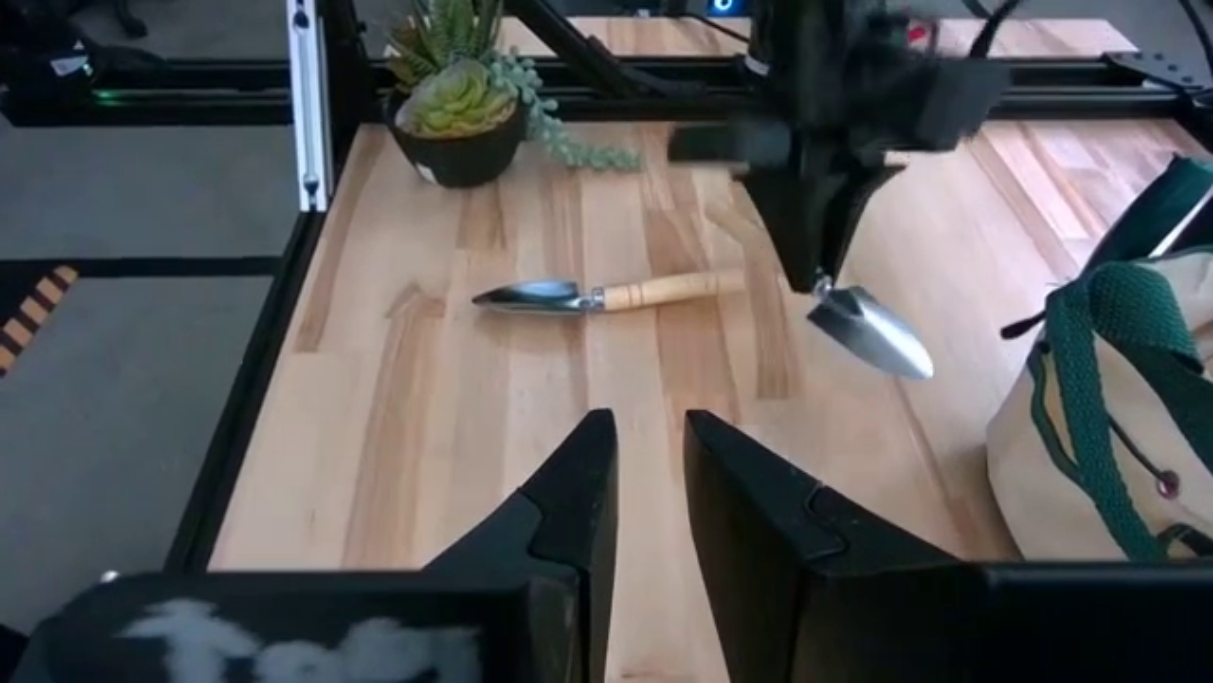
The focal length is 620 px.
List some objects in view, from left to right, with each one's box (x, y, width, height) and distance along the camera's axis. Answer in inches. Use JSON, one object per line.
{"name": "potted succulent plant", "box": [385, 0, 254, 188], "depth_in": 16.2}
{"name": "beige green tote bag", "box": [987, 159, 226, 403], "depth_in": 8.6}

